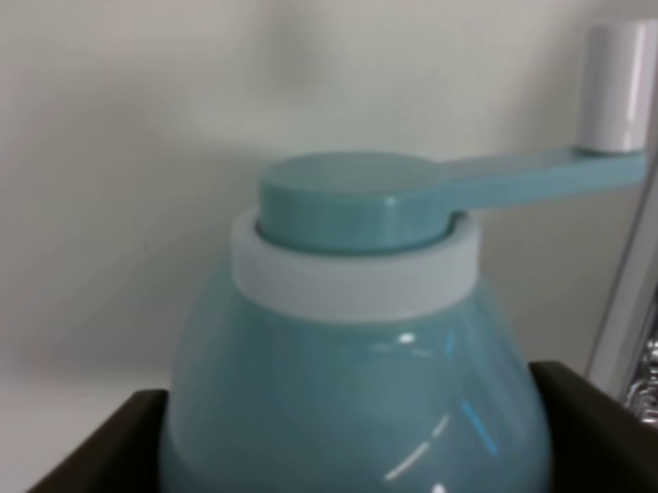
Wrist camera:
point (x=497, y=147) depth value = 17.0 cm
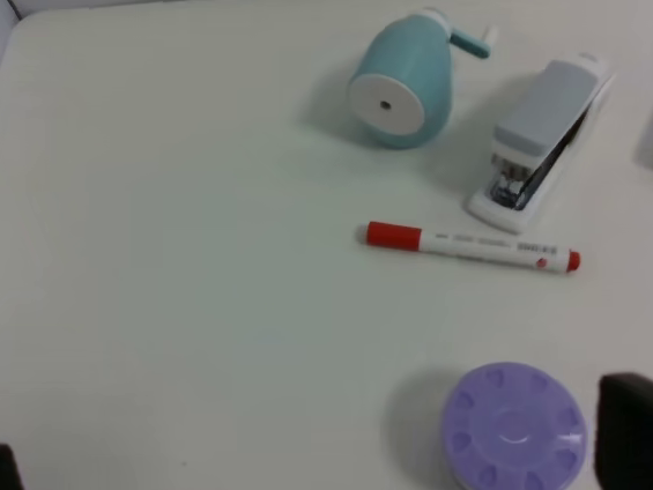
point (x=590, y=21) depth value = 61.1 cm
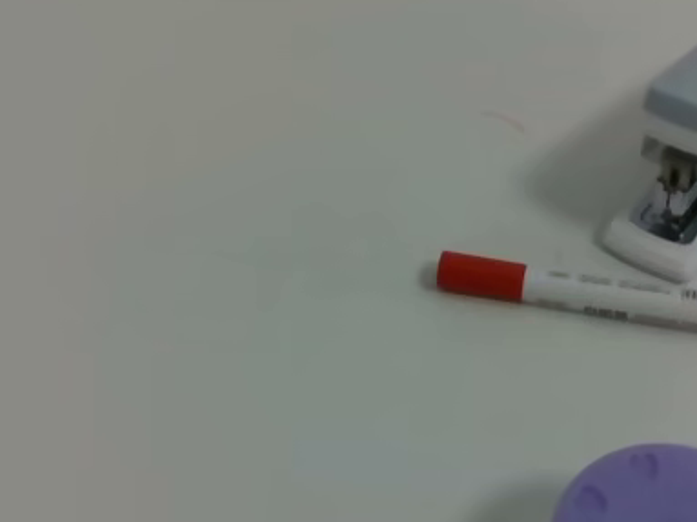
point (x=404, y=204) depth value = 53.1 cm
